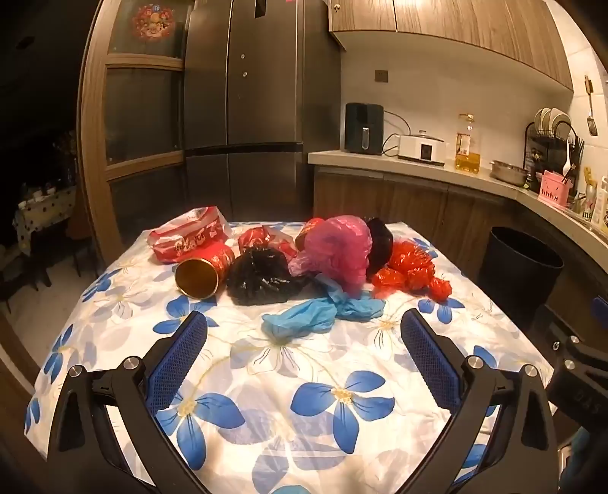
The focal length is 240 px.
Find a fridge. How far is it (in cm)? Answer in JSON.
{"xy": [262, 62], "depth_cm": 76.7}
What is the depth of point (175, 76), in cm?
96.6
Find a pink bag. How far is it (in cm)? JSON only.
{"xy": [338, 246], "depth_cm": 28.6}
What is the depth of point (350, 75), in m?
1.218
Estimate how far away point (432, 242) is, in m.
0.952
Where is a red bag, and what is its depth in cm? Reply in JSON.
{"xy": [174, 241], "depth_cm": 39.6}
